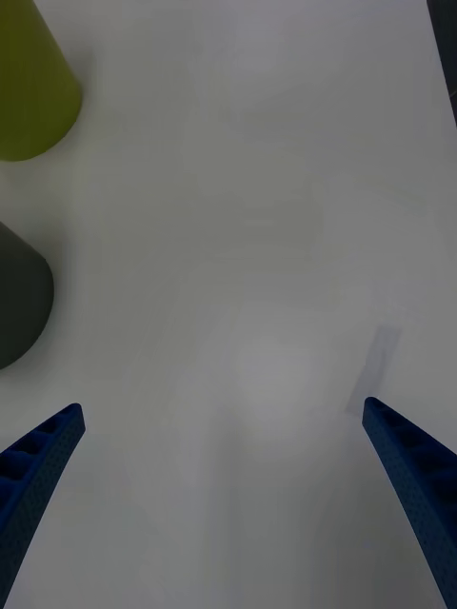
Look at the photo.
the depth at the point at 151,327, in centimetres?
The point at 151,327 sits 37.0 centimetres from the camera.
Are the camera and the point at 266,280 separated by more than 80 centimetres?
no
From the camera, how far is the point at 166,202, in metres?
Looking through the camera, the point at 166,202 is about 0.409 metres away.
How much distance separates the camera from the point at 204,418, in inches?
The camera is separated from the point at 204,418 by 13.2 inches.
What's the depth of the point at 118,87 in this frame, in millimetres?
From the viewpoint of this photo, the point at 118,87 is 475 millimetres away.
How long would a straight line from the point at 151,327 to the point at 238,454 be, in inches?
Straight-line distance, the point at 151,327 to the point at 238,454: 5.7 inches.
